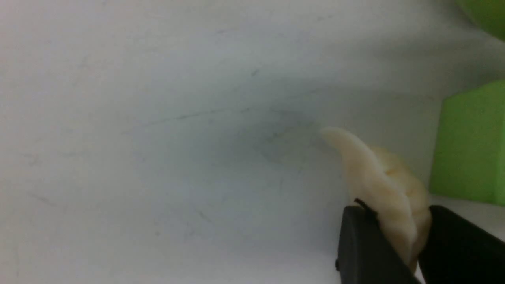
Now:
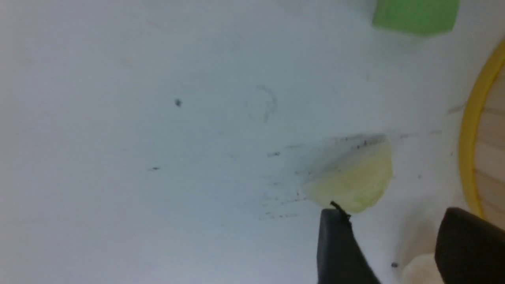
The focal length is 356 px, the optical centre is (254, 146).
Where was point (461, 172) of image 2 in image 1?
out of view
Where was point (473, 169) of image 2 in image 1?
out of view
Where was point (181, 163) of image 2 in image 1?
out of view
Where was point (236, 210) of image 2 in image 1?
out of view
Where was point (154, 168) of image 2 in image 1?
out of view
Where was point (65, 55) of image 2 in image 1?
out of view
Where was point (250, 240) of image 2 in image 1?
out of view
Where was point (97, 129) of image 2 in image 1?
out of view
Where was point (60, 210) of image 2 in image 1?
out of view
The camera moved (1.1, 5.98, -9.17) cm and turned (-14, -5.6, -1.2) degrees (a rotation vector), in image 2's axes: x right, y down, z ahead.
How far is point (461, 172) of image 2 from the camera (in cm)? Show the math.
Match in image 1: out of view, so can't triangulate
Depth ≈ 22.5 cm
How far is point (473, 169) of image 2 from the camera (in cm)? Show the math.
Match in image 1: out of view, so can't triangulate
Depth ≈ 21.0 cm
